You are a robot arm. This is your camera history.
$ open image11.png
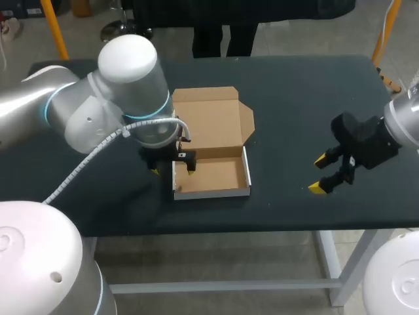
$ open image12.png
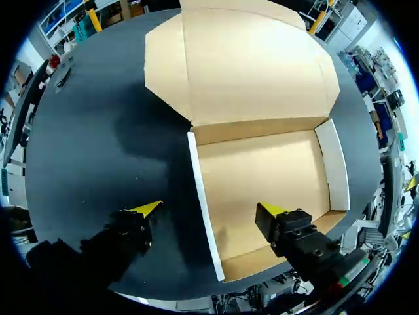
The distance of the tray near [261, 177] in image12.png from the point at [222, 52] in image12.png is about 0.135 m.
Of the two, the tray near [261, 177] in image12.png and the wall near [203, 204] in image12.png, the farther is the tray.
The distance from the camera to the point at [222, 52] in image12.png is 0.099 m.
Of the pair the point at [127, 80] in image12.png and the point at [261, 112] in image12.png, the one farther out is the point at [127, 80] in image12.png.
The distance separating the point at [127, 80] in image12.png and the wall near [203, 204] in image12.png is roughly 0.204 m.
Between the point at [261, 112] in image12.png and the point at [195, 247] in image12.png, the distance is 0.154 m.
